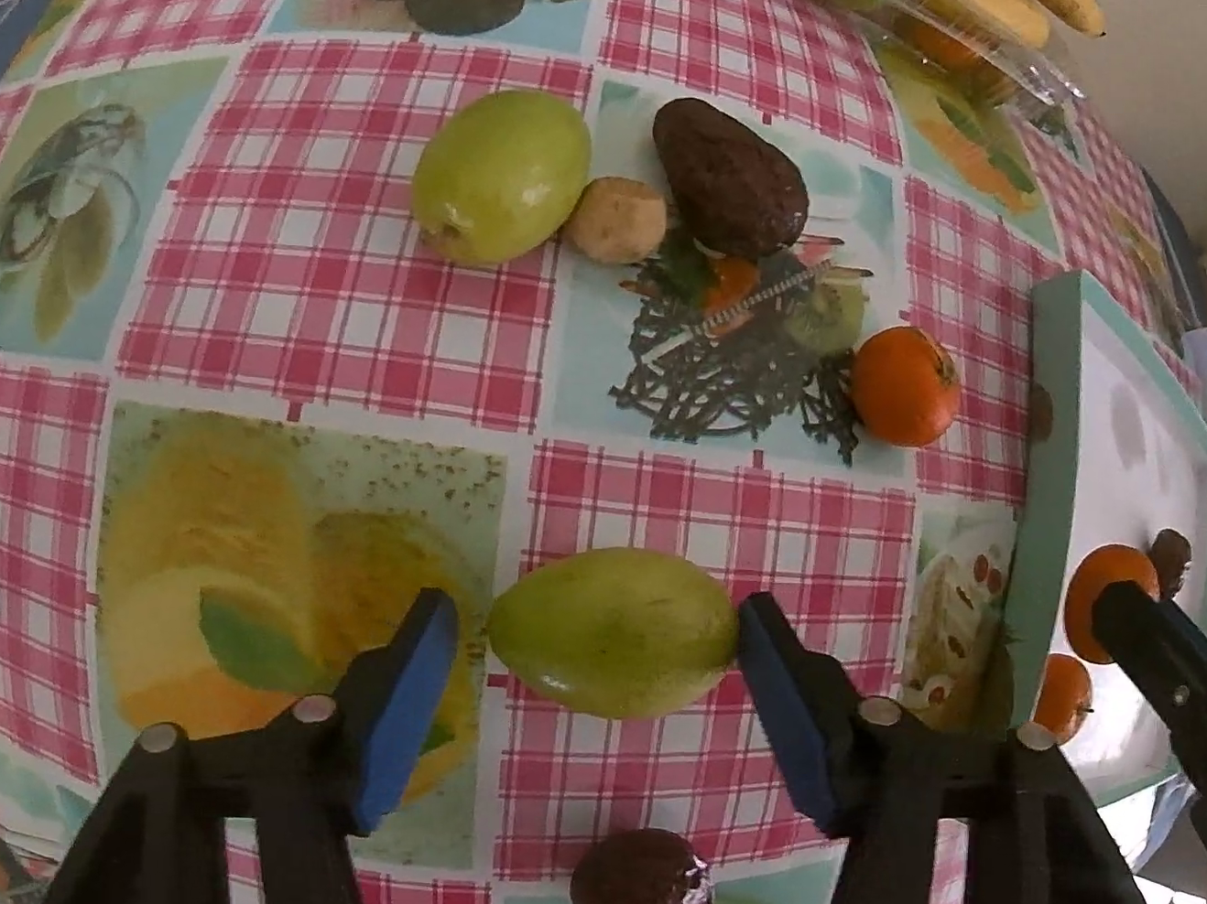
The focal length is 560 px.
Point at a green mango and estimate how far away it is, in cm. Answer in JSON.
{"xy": [614, 634], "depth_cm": 10.7}
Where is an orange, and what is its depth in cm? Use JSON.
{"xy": [904, 378], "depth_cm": 14.0}
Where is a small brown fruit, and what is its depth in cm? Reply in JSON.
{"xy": [619, 220], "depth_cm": 13.4}
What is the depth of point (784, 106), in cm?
17.1
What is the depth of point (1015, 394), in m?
0.187
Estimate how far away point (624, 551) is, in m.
0.120
